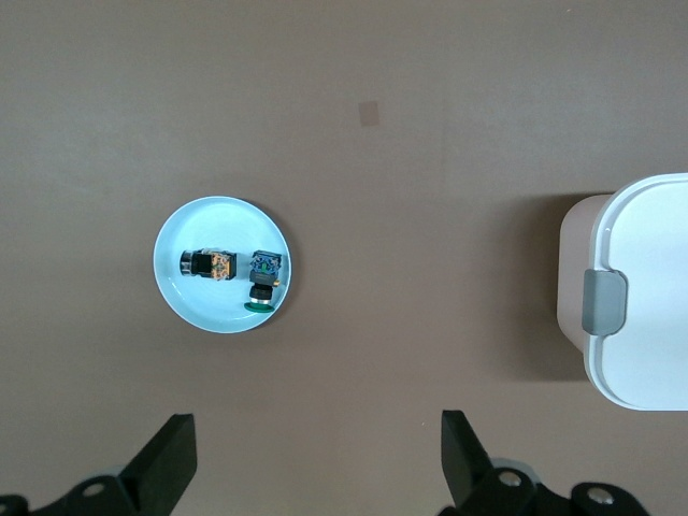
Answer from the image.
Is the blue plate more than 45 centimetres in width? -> Nope
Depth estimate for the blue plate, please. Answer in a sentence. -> From the viewpoint of this photo, the blue plate is 55.3 centimetres away.
